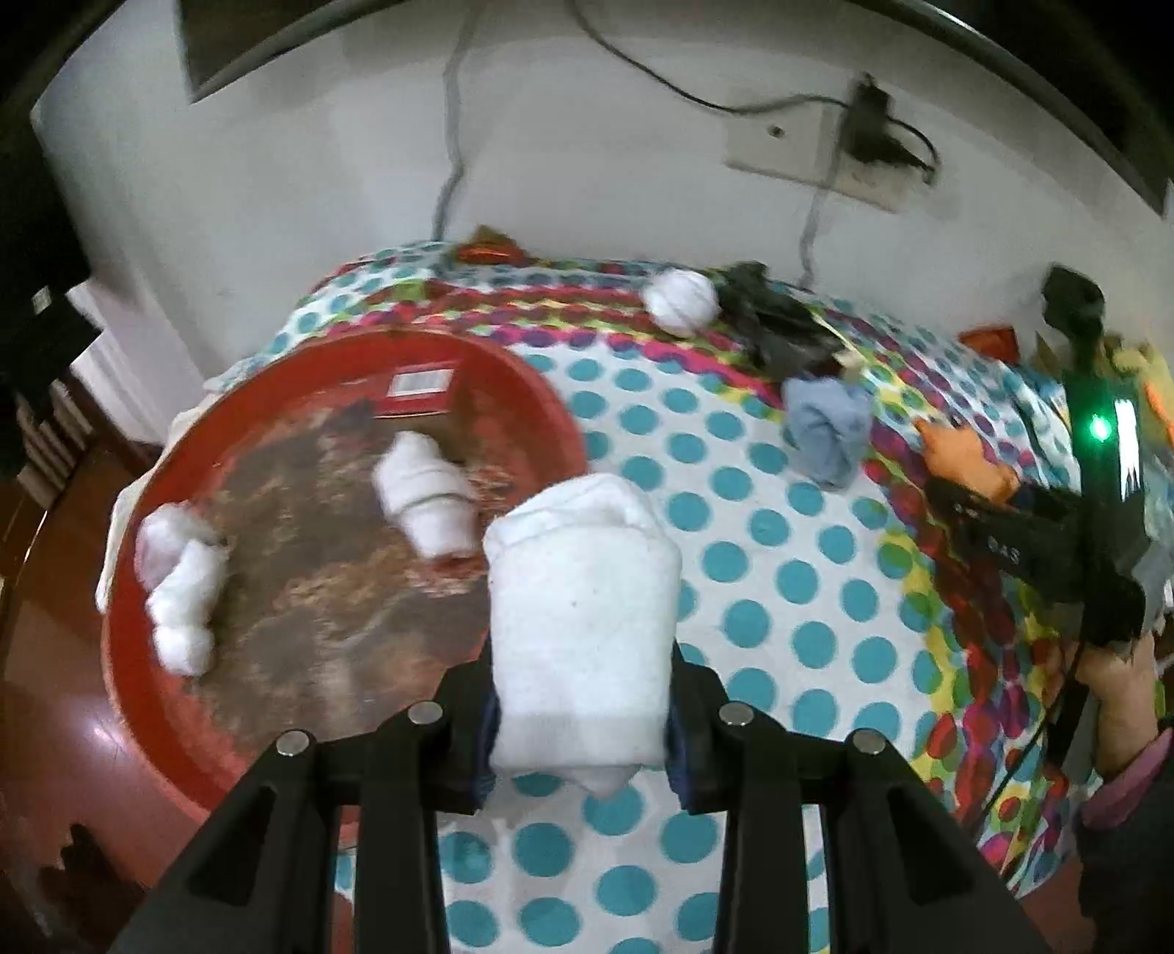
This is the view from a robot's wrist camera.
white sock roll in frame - YES
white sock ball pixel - column 679, row 301
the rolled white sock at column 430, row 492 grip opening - 1.6 inches
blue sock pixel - column 826, row 430
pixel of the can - Can not visible
